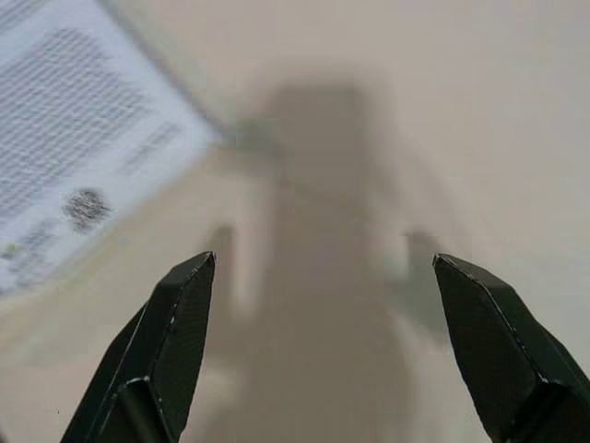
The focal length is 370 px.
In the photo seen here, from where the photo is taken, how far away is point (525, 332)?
0.071 metres

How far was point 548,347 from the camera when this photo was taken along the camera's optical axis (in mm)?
69

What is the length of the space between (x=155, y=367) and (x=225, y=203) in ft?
0.254

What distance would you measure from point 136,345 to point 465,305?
7.2cm

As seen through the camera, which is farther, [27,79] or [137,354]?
[27,79]

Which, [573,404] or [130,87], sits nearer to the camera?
[573,404]

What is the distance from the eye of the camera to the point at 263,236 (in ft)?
0.441

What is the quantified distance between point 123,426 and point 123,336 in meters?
0.016

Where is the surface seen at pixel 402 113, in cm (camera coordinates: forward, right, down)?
(14.1, 4.1, -3.9)

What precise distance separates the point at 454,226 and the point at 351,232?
3.7 centimetres

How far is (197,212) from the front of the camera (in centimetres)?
13.4

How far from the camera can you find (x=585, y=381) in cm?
6.7

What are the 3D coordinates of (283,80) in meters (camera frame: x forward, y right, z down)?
(0.143, -0.004, -0.052)

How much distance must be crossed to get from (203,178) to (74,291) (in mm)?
58

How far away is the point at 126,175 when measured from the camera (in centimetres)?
13.0

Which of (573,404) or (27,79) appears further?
(27,79)

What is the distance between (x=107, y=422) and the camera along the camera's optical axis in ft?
0.192

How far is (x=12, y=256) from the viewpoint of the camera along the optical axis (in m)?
0.127

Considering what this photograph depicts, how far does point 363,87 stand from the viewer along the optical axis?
0.470 feet

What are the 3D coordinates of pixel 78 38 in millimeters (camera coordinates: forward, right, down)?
(140, -81, -67)

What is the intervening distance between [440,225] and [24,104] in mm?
158
